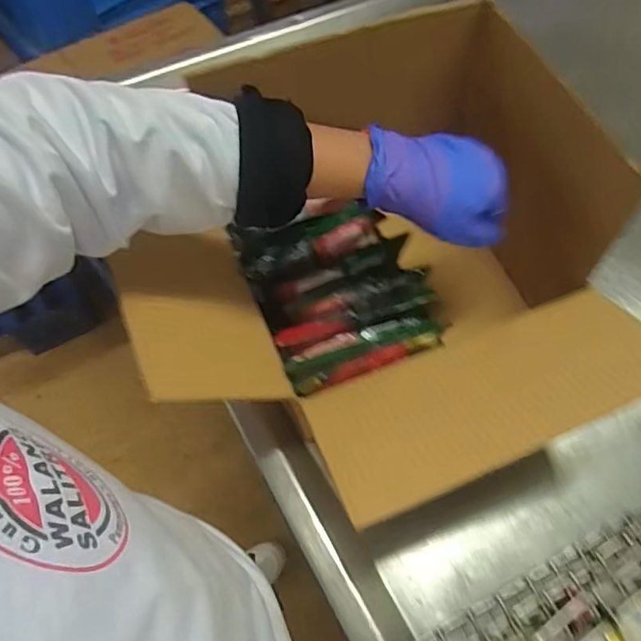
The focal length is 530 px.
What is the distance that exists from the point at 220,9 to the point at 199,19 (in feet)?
1.051

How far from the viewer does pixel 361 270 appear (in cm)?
51.8

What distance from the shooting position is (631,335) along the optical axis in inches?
16.26

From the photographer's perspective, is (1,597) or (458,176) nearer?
(1,597)

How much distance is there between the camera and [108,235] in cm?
34.2

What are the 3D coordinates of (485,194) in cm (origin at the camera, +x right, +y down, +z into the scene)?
(13.4, -9.9, 42.2)

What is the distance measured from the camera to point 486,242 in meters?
0.458

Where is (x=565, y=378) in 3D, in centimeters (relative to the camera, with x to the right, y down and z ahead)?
(19.5, 4.7, 40.4)

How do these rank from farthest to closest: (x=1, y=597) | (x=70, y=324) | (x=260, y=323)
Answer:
(x=70, y=324) → (x=260, y=323) → (x=1, y=597)

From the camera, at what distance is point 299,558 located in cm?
120.5

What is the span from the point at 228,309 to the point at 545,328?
0.269 m

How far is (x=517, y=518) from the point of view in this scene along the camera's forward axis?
49.3 cm

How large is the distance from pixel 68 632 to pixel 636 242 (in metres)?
0.685

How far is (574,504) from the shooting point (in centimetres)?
49.6

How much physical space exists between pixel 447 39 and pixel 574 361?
0.322 meters

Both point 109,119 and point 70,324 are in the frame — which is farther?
point 70,324

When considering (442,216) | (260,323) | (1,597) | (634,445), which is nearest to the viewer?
(1,597)

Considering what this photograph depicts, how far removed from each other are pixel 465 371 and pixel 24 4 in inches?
51.54

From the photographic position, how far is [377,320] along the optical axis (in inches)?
19.00

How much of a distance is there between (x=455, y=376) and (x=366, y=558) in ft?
0.657

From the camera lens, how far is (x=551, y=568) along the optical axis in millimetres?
388

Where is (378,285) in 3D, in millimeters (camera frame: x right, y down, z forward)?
(58, -32, 505)

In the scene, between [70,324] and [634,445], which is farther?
[70,324]
